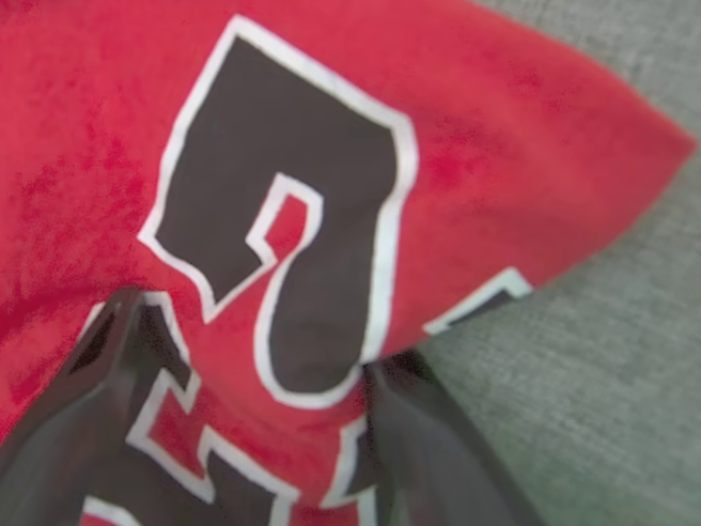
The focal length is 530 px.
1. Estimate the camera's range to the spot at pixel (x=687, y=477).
78 mm.
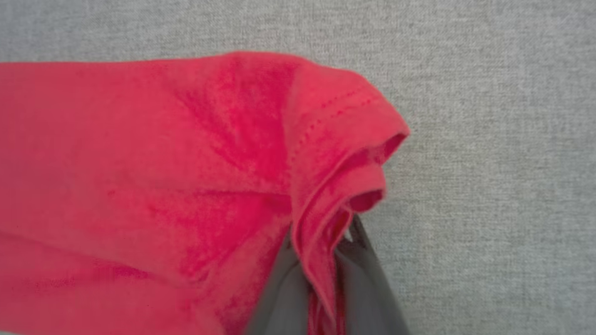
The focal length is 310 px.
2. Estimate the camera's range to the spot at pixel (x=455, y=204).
120 mm.
